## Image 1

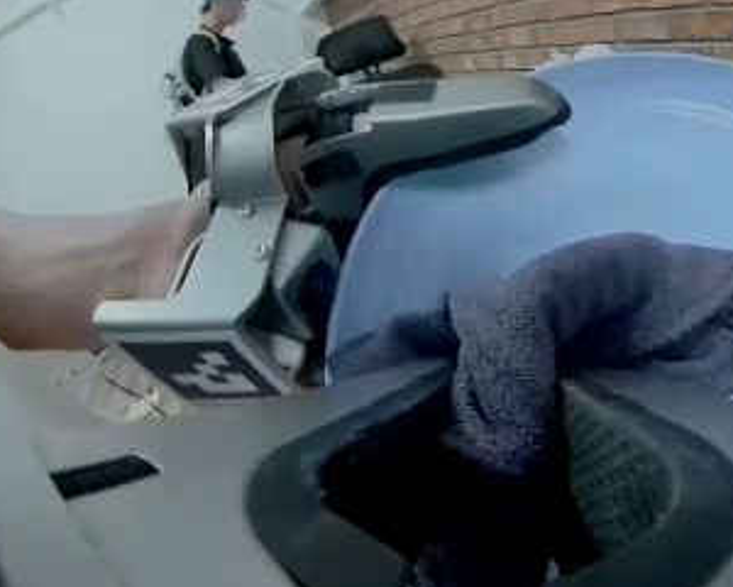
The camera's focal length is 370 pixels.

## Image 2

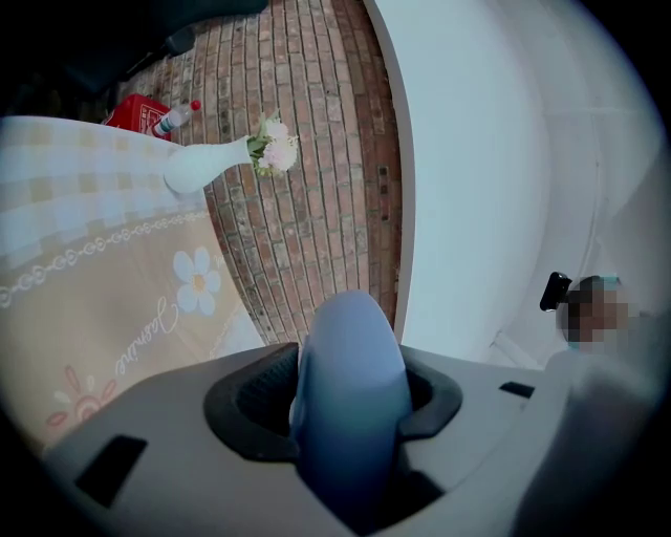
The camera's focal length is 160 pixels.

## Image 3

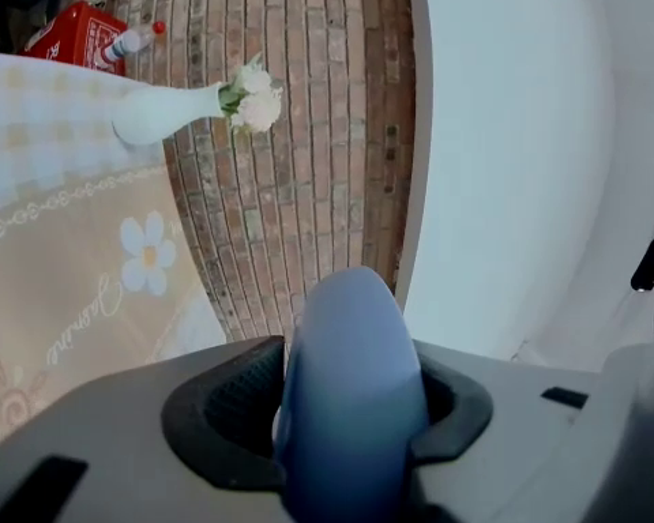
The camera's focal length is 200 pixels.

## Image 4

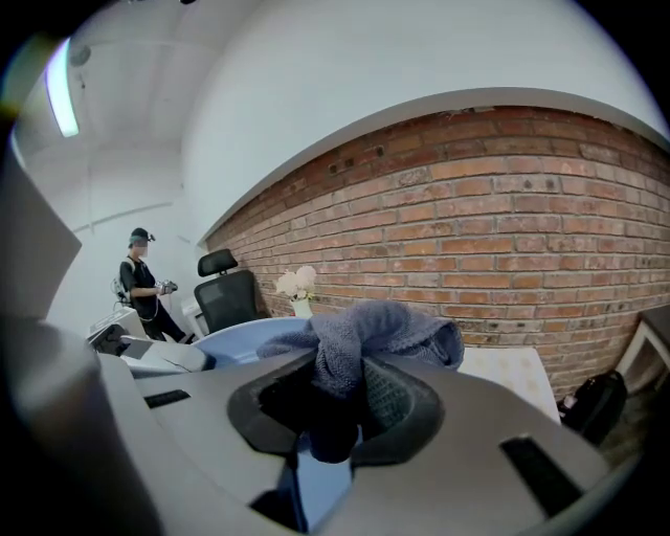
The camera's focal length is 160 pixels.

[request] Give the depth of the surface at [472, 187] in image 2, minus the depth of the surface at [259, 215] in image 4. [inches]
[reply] -20.0 in
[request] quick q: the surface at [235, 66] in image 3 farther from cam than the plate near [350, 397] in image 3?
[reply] yes
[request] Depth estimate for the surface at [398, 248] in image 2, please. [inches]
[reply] 29.7 in
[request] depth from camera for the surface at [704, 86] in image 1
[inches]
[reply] 4.2 in
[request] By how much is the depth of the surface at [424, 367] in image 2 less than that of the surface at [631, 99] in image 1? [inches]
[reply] 2.5 in
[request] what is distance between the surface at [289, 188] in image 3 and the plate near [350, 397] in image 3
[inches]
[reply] 25.8 in
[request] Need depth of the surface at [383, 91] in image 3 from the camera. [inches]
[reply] 20.5 in
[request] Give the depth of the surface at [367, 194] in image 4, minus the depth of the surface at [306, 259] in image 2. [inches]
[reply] -5.3 in
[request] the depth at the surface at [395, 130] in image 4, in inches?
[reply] 16.9 in
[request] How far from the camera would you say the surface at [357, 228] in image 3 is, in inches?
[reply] 29.9 in
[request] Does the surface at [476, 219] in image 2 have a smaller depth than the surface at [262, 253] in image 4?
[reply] yes
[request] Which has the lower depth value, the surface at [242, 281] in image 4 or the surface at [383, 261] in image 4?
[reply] the surface at [383, 261] in image 4
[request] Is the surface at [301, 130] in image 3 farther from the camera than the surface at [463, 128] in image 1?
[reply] yes
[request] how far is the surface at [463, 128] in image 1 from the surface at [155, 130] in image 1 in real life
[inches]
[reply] 106.5 in
